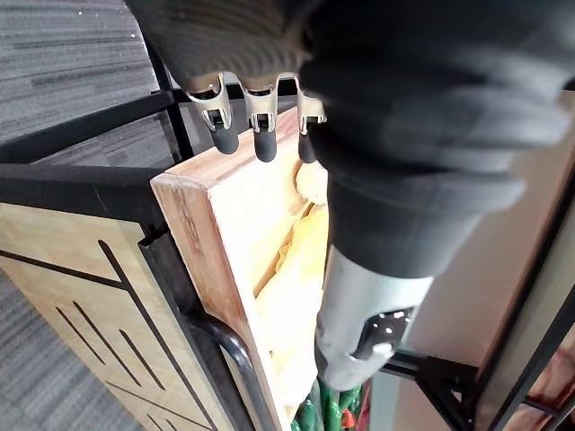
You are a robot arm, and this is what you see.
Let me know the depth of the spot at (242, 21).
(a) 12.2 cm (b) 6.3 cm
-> (b)
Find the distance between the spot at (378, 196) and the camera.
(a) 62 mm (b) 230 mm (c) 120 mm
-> (a)
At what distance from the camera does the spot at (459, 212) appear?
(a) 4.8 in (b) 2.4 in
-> (b)
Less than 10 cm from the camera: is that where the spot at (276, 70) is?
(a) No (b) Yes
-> (b)
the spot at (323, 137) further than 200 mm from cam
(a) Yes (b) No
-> (b)
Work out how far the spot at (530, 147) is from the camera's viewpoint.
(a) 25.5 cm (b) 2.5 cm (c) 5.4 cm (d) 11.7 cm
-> (c)
